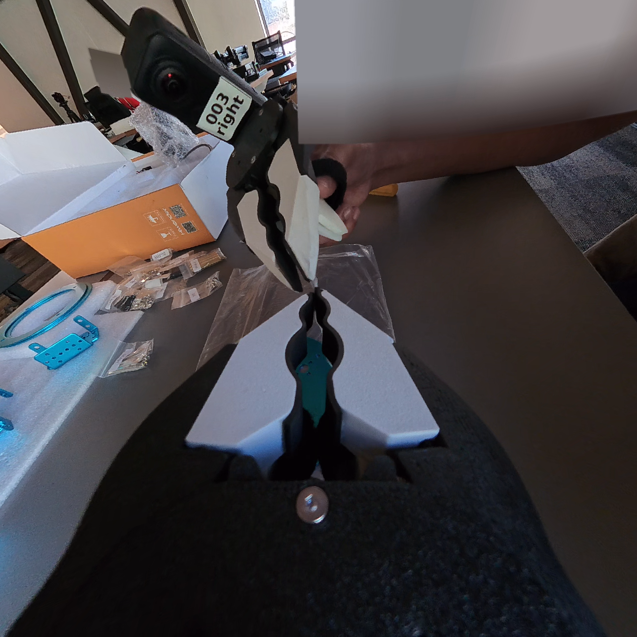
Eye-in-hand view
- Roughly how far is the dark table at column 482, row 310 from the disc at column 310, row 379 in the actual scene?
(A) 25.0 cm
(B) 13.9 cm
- B
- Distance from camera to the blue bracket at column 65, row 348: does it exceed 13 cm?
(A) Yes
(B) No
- A
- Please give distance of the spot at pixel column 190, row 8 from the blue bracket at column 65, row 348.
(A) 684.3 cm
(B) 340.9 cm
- A
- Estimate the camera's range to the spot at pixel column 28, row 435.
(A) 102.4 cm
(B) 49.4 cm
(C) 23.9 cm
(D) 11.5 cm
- C
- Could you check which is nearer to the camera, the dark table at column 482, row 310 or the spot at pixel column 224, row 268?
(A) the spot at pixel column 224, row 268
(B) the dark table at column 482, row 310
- B
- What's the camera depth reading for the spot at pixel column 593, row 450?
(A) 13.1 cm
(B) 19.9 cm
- A
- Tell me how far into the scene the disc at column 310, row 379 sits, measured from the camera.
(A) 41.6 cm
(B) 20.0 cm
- B
